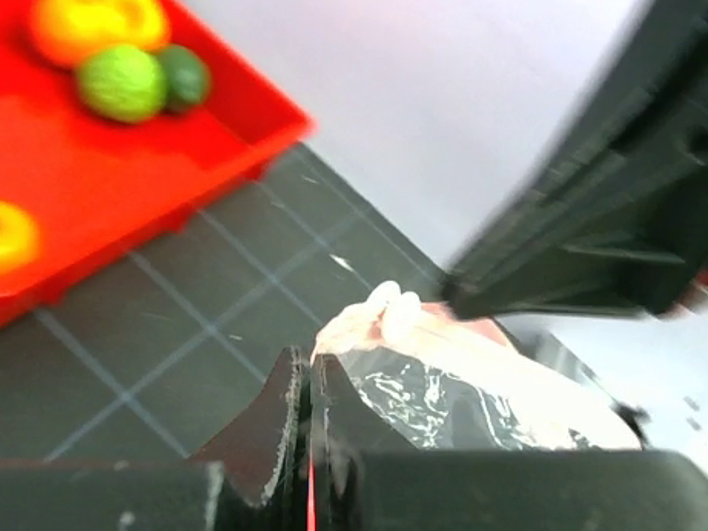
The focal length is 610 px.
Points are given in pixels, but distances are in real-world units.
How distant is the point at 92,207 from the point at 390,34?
0.438 meters

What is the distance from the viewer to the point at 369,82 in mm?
799

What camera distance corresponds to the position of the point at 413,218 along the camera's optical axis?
2.743 feet

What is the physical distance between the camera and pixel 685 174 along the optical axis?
0.175 meters

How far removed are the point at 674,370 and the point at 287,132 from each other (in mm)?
579

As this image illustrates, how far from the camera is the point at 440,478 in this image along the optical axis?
1.32 inches

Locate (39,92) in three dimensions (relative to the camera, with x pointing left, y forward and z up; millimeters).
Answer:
(304, 571, 167)

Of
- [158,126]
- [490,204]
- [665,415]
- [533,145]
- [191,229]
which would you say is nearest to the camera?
[665,415]

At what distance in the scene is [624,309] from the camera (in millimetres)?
208

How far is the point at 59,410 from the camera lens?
0.392 meters

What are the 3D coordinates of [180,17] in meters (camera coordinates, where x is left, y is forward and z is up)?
(0.196, 0.679, 0.279)

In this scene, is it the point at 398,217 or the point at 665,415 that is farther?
the point at 398,217

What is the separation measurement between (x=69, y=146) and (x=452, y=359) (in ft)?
1.611

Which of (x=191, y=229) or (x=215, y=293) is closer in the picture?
(x=215, y=293)

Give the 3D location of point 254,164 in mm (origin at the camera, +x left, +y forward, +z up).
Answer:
(95, 571, 95)

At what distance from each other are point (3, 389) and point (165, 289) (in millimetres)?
160

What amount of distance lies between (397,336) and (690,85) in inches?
4.77

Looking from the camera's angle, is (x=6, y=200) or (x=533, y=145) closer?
(x=6, y=200)

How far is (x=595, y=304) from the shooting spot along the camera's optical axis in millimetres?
203

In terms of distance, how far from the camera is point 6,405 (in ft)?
1.230

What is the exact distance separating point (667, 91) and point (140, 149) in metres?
0.521

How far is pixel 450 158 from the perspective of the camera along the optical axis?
0.796 metres

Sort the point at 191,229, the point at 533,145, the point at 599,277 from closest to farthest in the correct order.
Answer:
1. the point at 599,277
2. the point at 191,229
3. the point at 533,145
